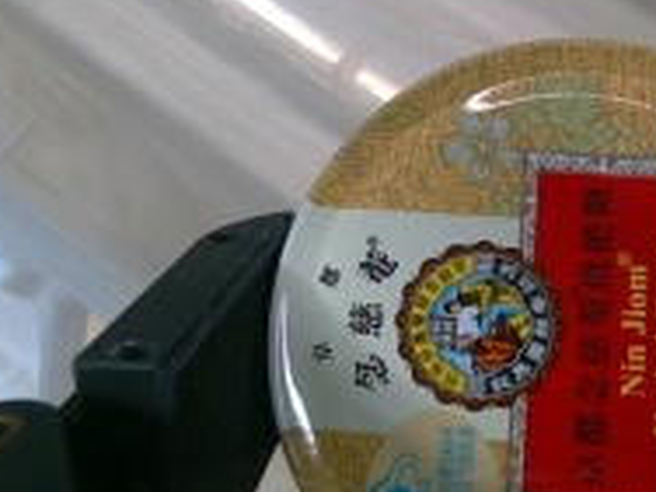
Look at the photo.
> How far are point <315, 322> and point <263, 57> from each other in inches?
Roughly 7.9 in in a straight line.
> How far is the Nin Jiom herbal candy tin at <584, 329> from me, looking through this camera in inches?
Somewhere near 3.0 in.
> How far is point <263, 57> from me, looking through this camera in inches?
Somewhere near 10.6 in.
